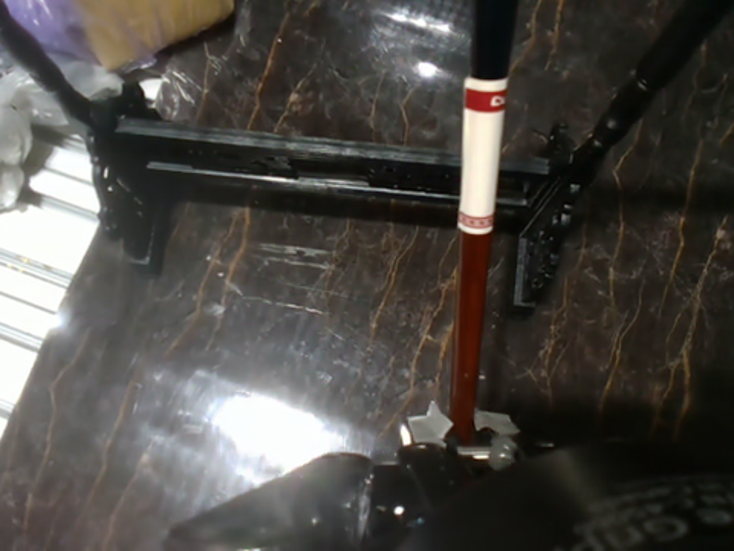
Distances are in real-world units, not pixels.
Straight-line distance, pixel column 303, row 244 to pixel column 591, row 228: 19 cm.
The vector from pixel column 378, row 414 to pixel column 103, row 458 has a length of 17 cm.
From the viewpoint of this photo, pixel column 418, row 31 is 49 cm away.
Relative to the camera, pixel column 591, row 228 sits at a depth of 46 cm.
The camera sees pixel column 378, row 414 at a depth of 43 cm.
